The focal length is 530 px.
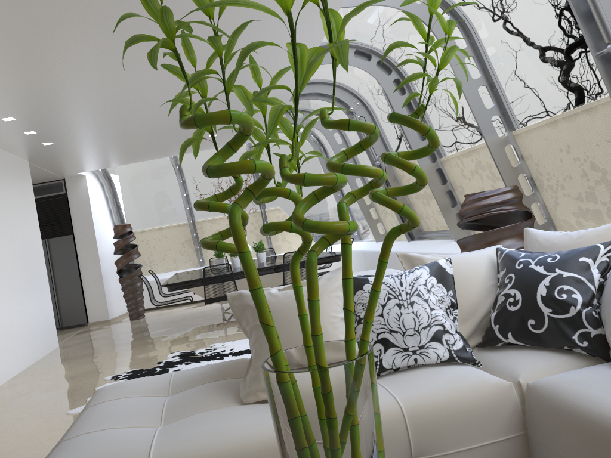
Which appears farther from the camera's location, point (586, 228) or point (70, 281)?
point (70, 281)

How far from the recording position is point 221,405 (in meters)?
2.29

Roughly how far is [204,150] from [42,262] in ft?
11.1

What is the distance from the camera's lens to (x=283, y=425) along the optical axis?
2.87 feet

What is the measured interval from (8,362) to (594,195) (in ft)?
21.0

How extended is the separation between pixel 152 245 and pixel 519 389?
33.9 feet

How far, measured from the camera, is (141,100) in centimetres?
597

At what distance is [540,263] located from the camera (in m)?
2.36

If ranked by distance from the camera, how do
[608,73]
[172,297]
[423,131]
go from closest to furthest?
[423,131]
[608,73]
[172,297]

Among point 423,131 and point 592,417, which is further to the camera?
point 592,417

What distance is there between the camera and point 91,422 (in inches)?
90.4

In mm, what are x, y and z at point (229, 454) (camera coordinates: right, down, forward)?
(-264, 781, 1835)

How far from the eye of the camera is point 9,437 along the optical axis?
12.9ft

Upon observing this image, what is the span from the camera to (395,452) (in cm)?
192

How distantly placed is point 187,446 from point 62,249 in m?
9.46

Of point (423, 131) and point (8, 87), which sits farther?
point (8, 87)

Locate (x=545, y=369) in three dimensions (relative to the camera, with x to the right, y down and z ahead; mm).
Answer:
(946, 555, 2089)

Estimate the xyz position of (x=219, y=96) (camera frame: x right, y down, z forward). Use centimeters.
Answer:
(-103, -159, 635)

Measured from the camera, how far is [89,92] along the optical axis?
17.7 feet

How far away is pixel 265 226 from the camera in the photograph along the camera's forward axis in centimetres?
102

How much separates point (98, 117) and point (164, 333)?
319 cm

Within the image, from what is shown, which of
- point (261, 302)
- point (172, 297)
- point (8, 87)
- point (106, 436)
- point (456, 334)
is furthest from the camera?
point (172, 297)

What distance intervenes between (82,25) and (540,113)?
370 cm
